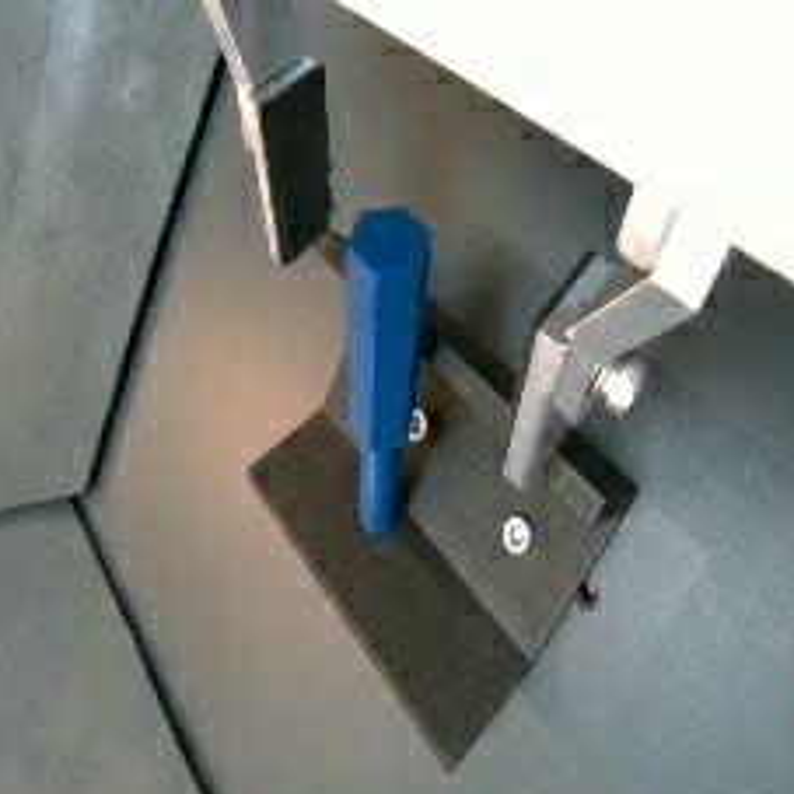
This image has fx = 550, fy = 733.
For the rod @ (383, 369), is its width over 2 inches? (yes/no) no
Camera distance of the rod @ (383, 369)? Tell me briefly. Around 6.1 inches.
